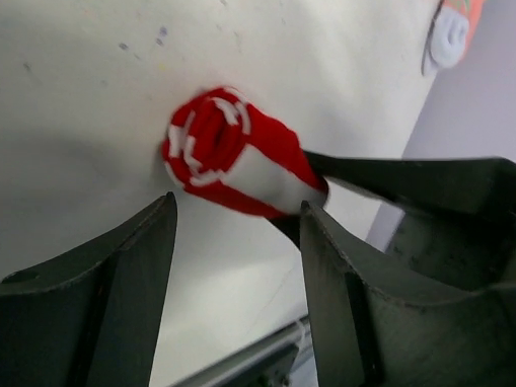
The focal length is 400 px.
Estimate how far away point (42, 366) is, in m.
0.060
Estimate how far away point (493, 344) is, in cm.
3.6
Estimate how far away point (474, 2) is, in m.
0.463
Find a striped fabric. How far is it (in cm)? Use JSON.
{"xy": [235, 157], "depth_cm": 13.8}
